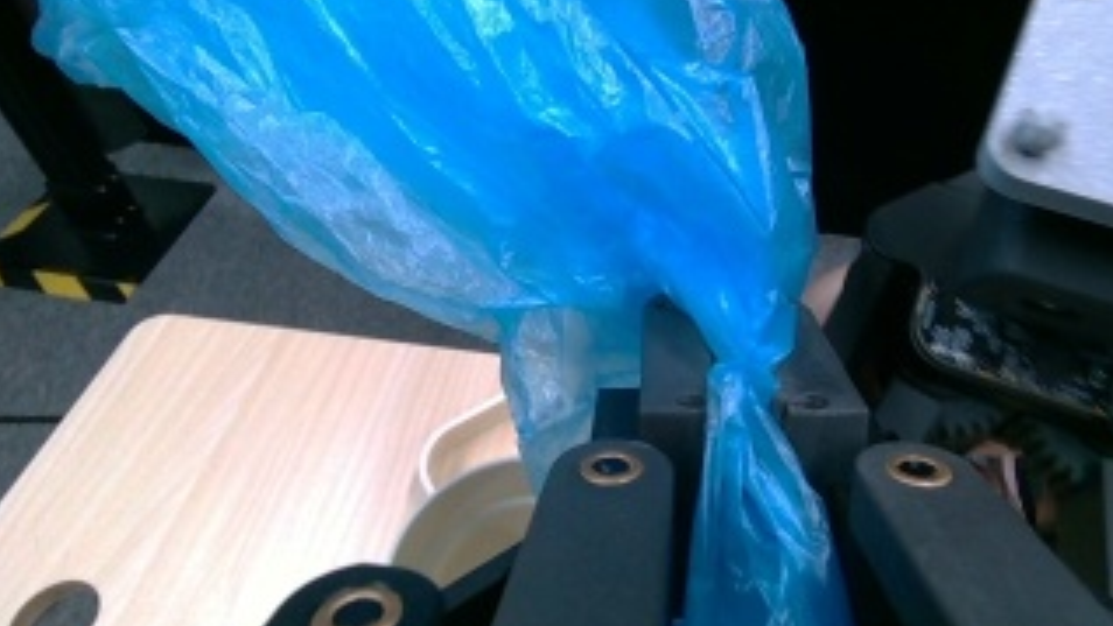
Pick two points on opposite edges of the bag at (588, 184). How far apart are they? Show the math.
Real size ≈ 6.9 cm
Endpoints: (444, 319), (782, 4)
Size in the image = √((782 − 444)² + (319 − 4)²) = 462 px
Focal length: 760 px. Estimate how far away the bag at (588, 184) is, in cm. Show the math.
Distance = focal length × real size / size in the image = 760 × 6.9 / 462 = 11.4 cm
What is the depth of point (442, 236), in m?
0.11
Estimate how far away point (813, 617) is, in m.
0.08
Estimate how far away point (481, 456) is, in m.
0.56
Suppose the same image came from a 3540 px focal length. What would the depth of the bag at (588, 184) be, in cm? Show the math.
Distance = focal length × real size / size in the image = 3540 × 6.9 / 462 = 52.9 cm
